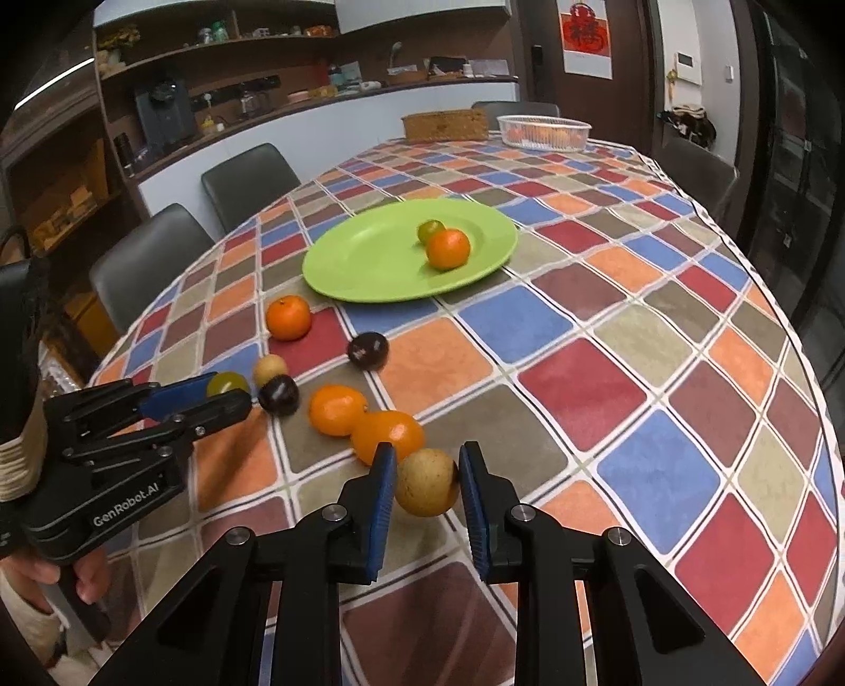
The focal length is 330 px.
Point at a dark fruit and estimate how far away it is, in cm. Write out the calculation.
Location: (368, 351)
Edges: (347, 351), (388, 351)
Span in the image = 388 - 347 = 41 px
True span ≈ 2.8 cm
Distance = focal length * true span / span in the image = 330 * 2.8 / 41 = 22.5 cm
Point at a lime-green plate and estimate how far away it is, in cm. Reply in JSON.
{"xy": [371, 258], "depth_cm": 32.3}
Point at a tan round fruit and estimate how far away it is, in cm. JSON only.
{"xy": [426, 477], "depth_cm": 11.6}
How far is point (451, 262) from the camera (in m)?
0.266
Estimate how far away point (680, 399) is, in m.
0.169
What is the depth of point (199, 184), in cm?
78.2
